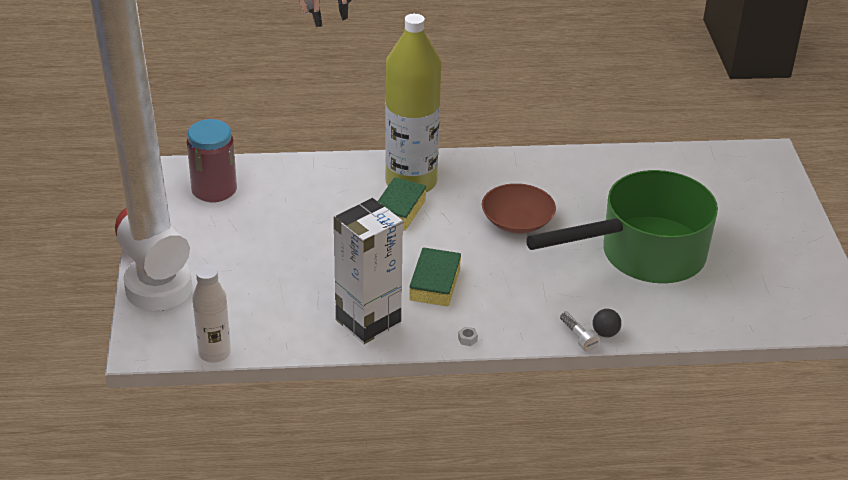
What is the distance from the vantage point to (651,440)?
3139 millimetres

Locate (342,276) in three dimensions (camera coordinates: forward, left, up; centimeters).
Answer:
(203.9, 11.7, -5.3)

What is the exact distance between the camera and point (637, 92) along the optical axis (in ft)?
13.850

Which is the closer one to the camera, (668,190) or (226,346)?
(226,346)

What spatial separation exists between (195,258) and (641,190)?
0.720 m

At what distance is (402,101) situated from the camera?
7.345 ft

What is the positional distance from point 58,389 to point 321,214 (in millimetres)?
1190

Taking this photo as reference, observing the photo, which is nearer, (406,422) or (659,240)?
(659,240)

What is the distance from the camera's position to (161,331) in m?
2.086

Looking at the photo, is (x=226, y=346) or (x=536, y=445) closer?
(x=226, y=346)

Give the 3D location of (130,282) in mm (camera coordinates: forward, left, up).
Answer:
(2115, 439, -64)

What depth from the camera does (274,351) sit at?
205.8 cm

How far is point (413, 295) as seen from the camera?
214.0cm

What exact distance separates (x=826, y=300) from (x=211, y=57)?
2.574 meters

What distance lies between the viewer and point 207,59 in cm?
430.8

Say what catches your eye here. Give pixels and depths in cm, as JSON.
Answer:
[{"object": "nut", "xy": [467, 332], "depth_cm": 208.9}, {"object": "bolt", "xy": [584, 336], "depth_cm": 205.8}]

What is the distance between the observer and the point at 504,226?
224.5 cm

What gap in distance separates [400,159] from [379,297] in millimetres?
348
